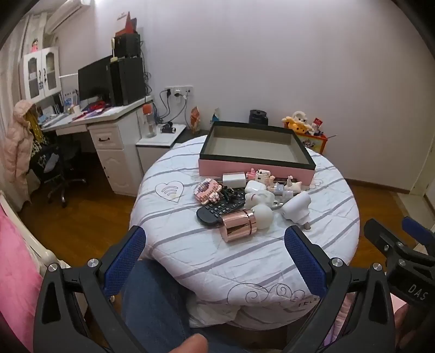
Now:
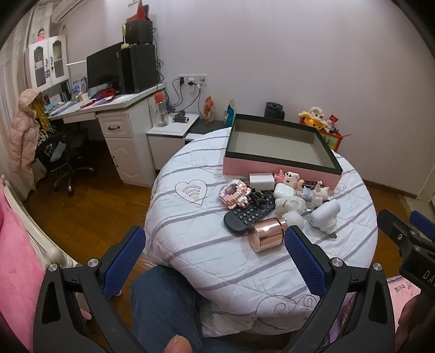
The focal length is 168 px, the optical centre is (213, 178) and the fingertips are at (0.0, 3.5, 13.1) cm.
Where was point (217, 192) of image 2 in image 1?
[192, 191]
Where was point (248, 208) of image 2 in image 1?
[219, 203]
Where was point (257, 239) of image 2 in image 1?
[225, 230]
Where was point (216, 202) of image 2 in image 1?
[191, 200]
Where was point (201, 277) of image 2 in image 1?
[176, 266]
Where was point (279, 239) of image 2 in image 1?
[247, 230]
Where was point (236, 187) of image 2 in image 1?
[208, 184]
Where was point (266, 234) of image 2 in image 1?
[233, 224]
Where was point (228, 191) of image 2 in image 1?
[201, 188]
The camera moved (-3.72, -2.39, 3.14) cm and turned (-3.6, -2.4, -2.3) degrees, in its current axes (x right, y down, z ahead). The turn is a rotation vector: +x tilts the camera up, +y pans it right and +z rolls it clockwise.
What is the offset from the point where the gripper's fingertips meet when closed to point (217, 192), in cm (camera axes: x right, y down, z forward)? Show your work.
In image 1: (192, 191)
Lens distortion: small
Without the rotation = (192, 191) rotated by (3.6, 2.4, 2.3) degrees = (199, 180)
Shift in x = 199 - 217 = -18 px
Pixels from centre = 199 - 213 = -14 px
Depth = (focal length * move right - pixels from centre * move ahead) / shift = (168 * (-3.72) - (-14) * 3.14) / (-18) = (-624.96 - (-43.96)) / (-18) = -581 / (-18) = 32.3 cm
Right of the camera = (x - centre x) * depth / focal length = (217 - 213) * 32.3 / 168 = 0.8 cm
Down from the camera = (y - centre y) * depth / focal length = (192 - 178) * 32.3 / 168 = 2.7 cm
Offset = (right, down, depth) - fingertips = (0.8, 2.7, 32.3) - (0.0, 3.5, 13.1) = (0.8, -0.8, 19.2) cm
Is that point where the fingertips would close? no
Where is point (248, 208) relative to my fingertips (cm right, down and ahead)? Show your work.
In image 1: (219, 203)
Lens distortion: small
Without the rotation = (219, 203) rotated by (3.6, 2.4, 2.3) degrees = (225, 193)
Shift in x = 225 - 248 = -23 px
Pixels from centre = 225 - 213 = 12 px
Depth = (focal length * move right - pixels from centre * move ahead) / shift = (168 * (-3.72) - 12 * 3.14) / (-23) = (-624.96 - 37.68) / (-23) = -662.64 / (-23) = 28.8 cm
Right of the camera ≈ 6.1 cm
Down from the camera ≈ 5.3 cm
Offset = (right, down, depth) - fingertips = (6.1, 5.3, 28.8) - (0.0, 3.5, 13.1) = (6.1, 1.8, 15.7) cm
Is that point where the fingertips would close? no
